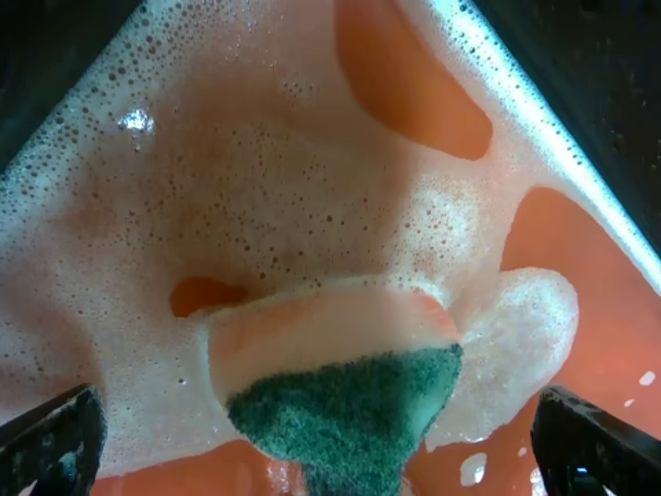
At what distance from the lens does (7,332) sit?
90 millimetres

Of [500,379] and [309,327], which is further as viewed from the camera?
[500,379]

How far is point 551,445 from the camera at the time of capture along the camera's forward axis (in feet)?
0.30

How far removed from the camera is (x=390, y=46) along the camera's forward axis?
90 millimetres

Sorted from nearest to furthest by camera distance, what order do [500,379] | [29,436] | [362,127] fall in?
[29,436], [362,127], [500,379]

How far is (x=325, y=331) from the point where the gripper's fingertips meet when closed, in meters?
0.02

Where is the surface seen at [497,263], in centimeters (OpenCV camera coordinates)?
(4.4, 0.4, 12.0)

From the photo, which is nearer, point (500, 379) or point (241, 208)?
point (241, 208)

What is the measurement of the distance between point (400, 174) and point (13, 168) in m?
0.08

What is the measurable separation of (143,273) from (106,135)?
0.03 meters

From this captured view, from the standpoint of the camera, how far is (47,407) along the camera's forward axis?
0.267 ft

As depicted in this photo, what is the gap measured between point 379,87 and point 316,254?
40 mm

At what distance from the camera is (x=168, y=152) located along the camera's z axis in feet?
0.29

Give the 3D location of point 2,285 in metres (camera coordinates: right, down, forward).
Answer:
(-0.066, 0.008, 0.087)

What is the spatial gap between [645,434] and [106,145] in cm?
10.7

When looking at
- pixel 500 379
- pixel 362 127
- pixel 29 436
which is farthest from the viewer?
pixel 500 379

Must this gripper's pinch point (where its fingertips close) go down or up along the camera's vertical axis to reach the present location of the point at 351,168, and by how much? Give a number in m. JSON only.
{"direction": "up", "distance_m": 0.052}

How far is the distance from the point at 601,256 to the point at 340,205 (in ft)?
0.25

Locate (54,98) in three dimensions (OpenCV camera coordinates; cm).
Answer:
(-5.0, -2.7, 7.9)

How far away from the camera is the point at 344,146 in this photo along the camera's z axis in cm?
9.9

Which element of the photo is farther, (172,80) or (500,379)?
(500,379)

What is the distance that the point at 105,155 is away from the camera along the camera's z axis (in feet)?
0.28

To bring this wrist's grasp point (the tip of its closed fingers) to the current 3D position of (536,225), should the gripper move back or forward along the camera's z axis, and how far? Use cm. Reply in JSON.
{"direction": "forward", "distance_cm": 2.3}

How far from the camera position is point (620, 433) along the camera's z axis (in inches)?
2.92

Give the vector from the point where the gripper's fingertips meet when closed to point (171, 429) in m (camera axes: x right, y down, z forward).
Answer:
(-0.035, 0.009, 0.010)

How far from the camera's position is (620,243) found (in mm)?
126

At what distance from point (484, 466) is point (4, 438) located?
0.407 ft
